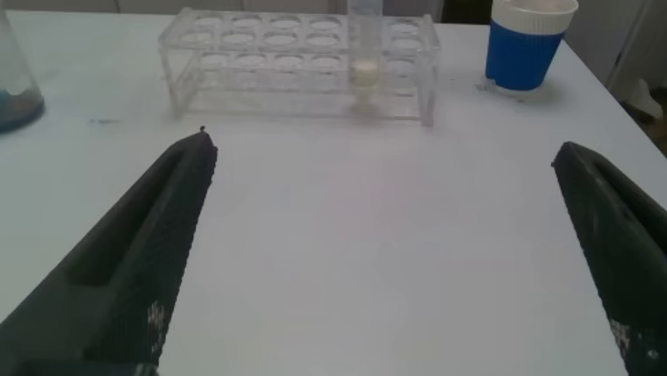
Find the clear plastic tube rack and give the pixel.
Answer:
(296, 64)

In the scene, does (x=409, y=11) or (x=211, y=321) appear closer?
(x=211, y=321)

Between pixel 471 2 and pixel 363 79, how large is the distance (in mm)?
2494

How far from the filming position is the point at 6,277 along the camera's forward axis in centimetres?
28.4

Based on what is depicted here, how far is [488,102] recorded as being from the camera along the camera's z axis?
436 mm

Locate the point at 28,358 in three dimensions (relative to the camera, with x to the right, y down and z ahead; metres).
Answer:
(-0.044, 0.024, 0.066)

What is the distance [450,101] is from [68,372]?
419 millimetres

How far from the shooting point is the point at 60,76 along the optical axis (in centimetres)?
47.4

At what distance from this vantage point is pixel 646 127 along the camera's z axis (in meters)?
1.606

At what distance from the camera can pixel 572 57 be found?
0.511 meters

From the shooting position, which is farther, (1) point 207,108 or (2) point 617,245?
(1) point 207,108

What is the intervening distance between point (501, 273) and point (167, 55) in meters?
0.316

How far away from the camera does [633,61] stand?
1.496 m

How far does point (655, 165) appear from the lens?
14.36 inches

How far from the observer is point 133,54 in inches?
19.95

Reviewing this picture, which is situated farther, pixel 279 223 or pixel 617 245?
pixel 279 223

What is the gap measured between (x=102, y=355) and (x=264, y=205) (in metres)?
0.260

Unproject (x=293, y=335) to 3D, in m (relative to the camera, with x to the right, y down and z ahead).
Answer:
(-0.022, 0.082, 0.255)
